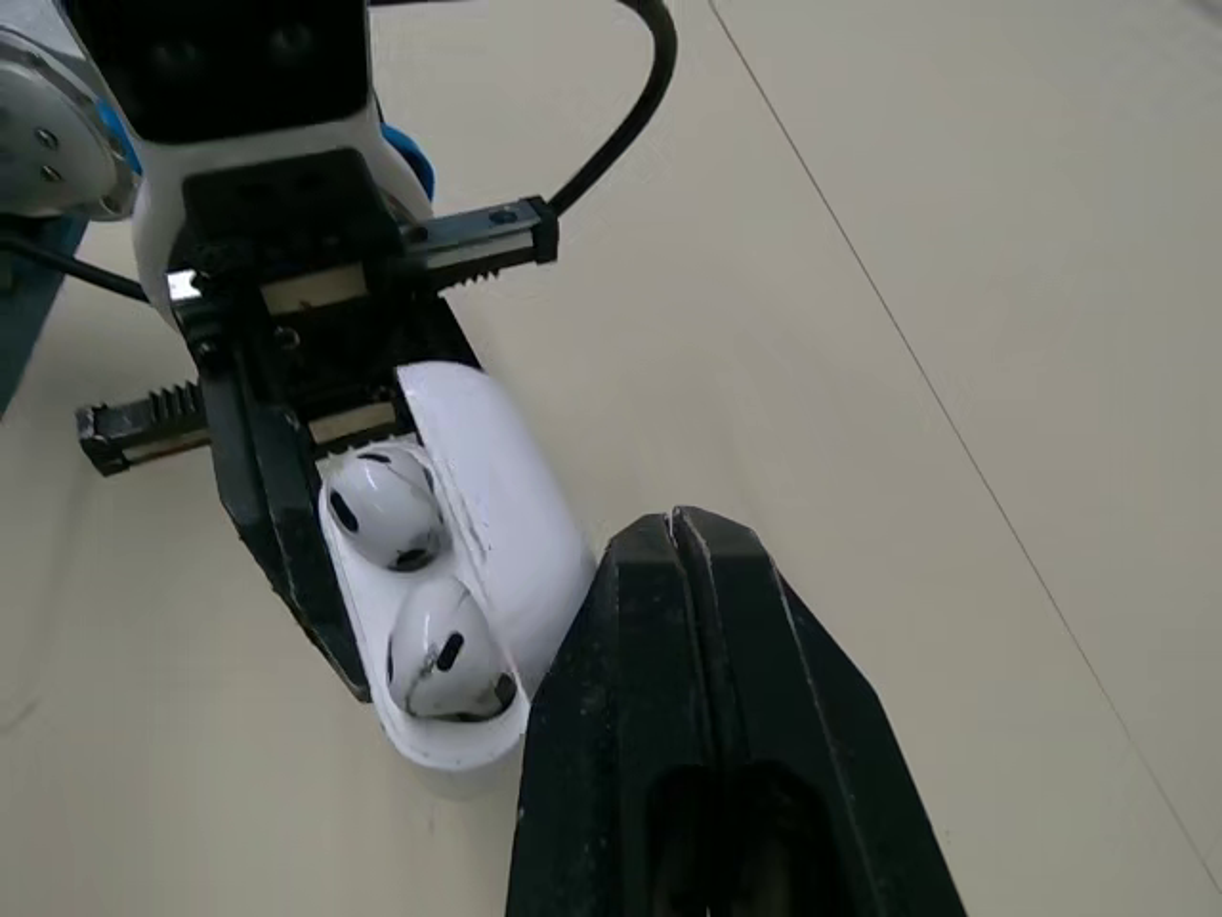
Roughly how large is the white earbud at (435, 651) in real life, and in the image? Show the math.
True size ~ 1.6 cm
Opposite edges: (409, 595), (468, 719)
Size in pixels = sqrt((468 - 409)**2 + (719 - 595)**2) = 137 px
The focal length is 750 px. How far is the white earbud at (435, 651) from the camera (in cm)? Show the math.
Depth = focal length * true size / size in pixels = 750 * 1.6 / 137 = 8.8 cm
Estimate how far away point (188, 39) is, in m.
0.11
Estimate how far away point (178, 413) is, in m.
0.13
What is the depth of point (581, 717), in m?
0.06
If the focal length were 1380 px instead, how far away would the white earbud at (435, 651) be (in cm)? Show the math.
Depth = focal length * true size / size in pixels = 1380 * 1.6 / 137 = 16.1 cm
